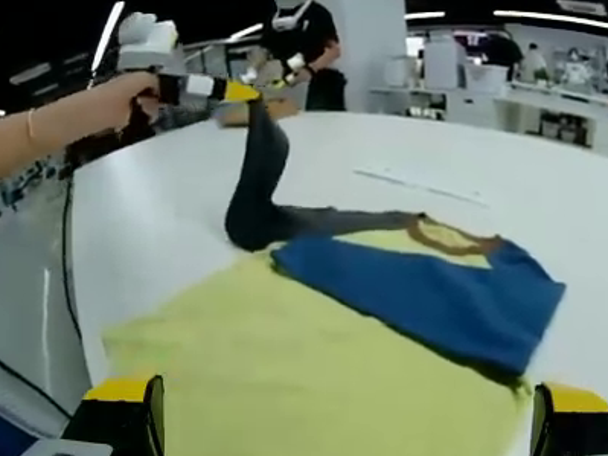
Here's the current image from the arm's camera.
- point 148,348 distance from lens (centimeters): 29
- point 403,255 camera distance (centimeters): 36
- point 474,436 depth from viewpoint (centimeters): 16
- viewer distance to point 430,284 (centimeters): 31
- dist point 430,284 to point 403,255 (centimeters): 6
- distant one of point 552,86, point 476,258: point 552,86
